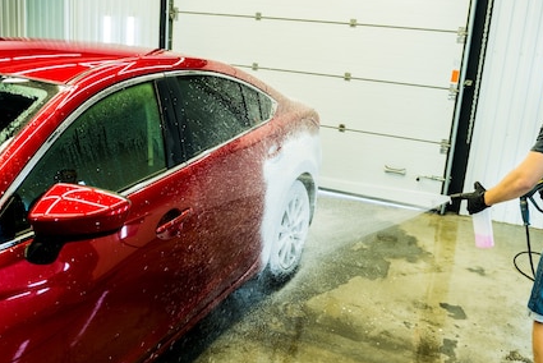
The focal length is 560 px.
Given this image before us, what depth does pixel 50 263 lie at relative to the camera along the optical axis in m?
1.80

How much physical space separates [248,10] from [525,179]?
4565mm

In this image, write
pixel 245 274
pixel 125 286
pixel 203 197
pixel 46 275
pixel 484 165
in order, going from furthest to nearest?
pixel 484 165
pixel 245 274
pixel 203 197
pixel 125 286
pixel 46 275

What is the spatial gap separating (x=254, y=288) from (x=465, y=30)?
3474 millimetres

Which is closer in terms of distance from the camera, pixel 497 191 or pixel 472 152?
pixel 497 191

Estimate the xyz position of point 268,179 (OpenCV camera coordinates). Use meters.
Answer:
(-0.01, -0.01, 3.28)

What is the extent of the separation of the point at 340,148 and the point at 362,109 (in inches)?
20.1

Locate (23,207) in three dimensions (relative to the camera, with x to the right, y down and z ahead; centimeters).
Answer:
(-79, 8, 181)

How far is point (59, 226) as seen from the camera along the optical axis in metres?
1.64

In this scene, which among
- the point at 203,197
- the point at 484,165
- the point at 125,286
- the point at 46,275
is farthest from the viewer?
the point at 484,165

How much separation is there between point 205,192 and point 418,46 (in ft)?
13.0

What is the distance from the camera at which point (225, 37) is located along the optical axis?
21.7 feet

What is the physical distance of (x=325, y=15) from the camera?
6114 millimetres

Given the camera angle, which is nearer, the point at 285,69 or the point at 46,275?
the point at 46,275

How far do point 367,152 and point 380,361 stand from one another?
335 cm

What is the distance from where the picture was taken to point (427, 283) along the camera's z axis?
4242 millimetres

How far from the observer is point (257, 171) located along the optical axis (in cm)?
312

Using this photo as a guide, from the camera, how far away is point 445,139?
585cm

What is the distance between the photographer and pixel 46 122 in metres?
1.92

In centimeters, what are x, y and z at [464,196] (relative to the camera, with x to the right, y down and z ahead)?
(101, 8, 294)

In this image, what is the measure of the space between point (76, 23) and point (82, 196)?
6.64 metres

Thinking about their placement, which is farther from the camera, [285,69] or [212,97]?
[285,69]

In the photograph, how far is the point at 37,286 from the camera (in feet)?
5.78
